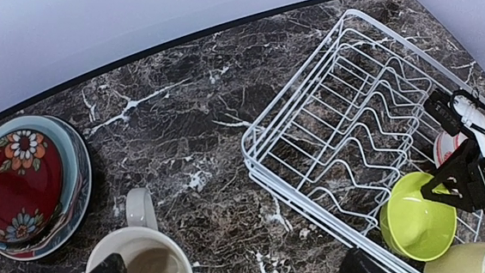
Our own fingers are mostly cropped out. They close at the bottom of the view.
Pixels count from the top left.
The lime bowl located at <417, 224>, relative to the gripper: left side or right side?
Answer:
Right, I think.
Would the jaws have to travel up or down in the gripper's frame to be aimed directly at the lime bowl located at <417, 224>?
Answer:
For pointing at the lime bowl located at <417, 224>, the required vertical shift in the gripper's frame is down.
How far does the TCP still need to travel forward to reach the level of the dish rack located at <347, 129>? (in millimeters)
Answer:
Approx. 326 mm.
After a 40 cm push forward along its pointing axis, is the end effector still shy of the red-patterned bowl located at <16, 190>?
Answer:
No.
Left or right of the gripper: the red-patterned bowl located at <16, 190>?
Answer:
Left!
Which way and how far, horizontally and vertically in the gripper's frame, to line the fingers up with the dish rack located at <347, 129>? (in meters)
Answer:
Aligning the claw with the dish rack located at <347, 129> in the gripper frame takes 0.181 m to the right and 0.111 m down.
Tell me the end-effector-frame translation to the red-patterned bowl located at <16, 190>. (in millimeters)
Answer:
Shift 282 mm to the left, 131 mm down and 179 mm forward.
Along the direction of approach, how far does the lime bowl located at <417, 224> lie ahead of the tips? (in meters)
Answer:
Roughly 0.173 m ahead of the tips.
